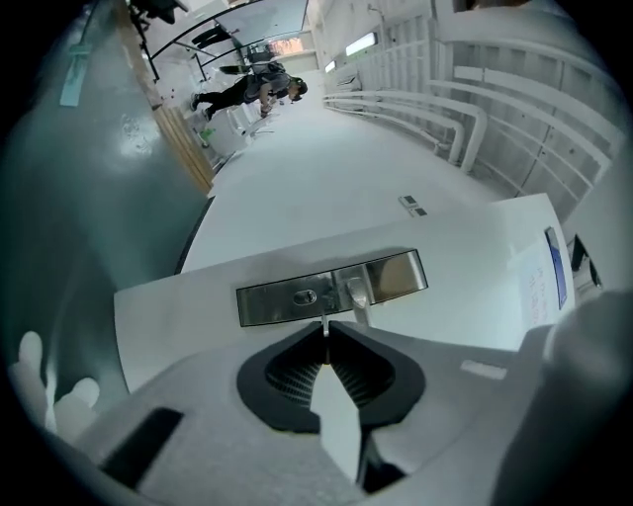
Is the surface at column 369, row 148 located more distant from the camera compared to the keyhole located at column 308, row 296? Write 1 for yes and 0 for no. 1
Measure the straight-line distance from the surface at column 388, row 302 to the lock plate located at column 332, row 289. approx. 3.7 inches
I need the depth offset of the surface at column 353, row 151 relative to the surface at column 388, row 302, please. approx. 36.8 inches
quick check: the surface at column 455, row 273 or the surface at column 354, row 136 closer to cam? the surface at column 455, row 273
How far does the lock plate located at column 332, row 289 lie from the point of view of this shot? approx. 8.9 inches
